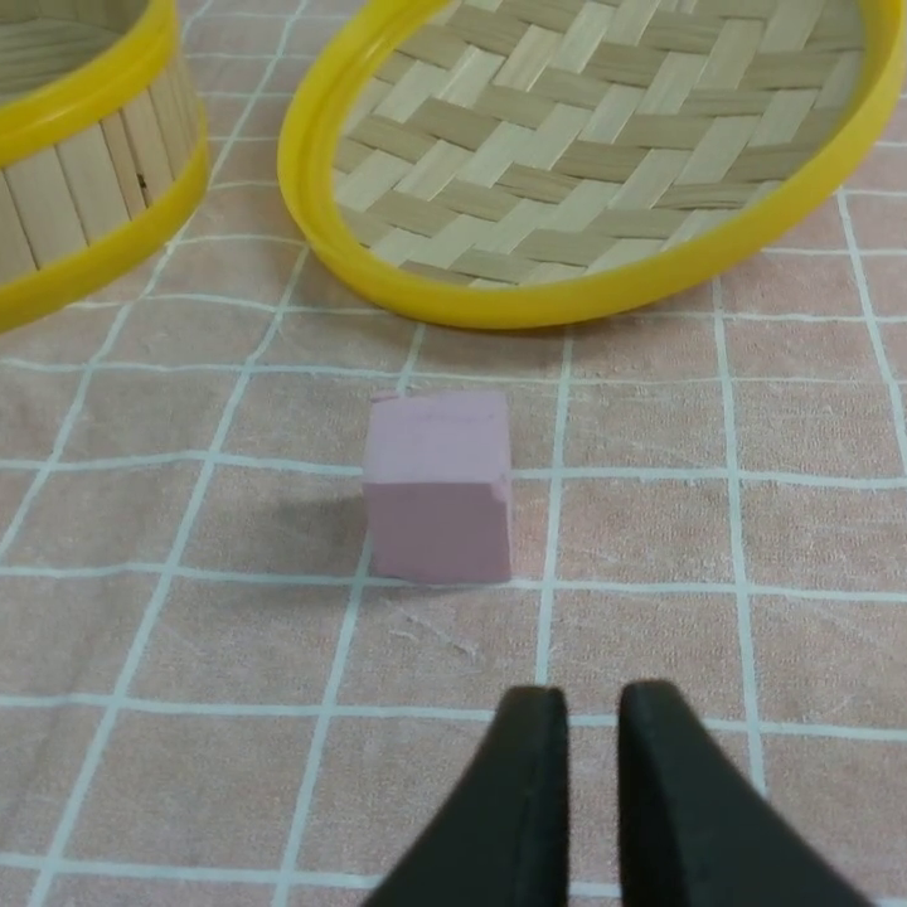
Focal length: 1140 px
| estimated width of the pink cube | 3.5 cm |
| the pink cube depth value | 26.6 cm |
